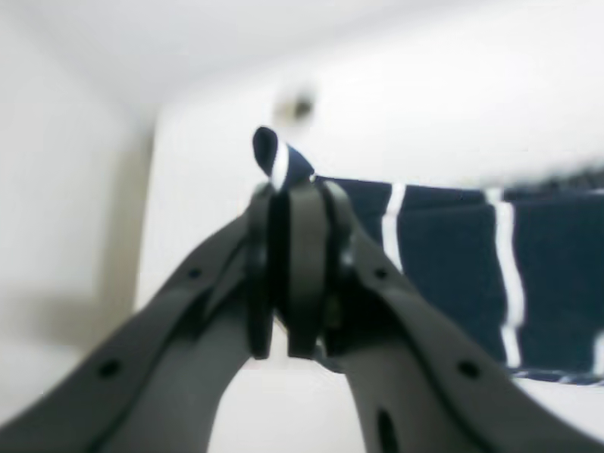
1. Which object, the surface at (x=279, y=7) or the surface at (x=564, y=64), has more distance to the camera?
The surface at (x=279, y=7).
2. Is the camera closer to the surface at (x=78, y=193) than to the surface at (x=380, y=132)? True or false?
False.
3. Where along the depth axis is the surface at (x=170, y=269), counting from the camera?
53.9 centimeters.
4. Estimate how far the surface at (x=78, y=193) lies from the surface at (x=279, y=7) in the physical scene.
39.8 centimeters.
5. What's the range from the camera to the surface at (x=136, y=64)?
60.7 centimeters.
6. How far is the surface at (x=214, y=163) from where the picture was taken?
59.1 centimeters.
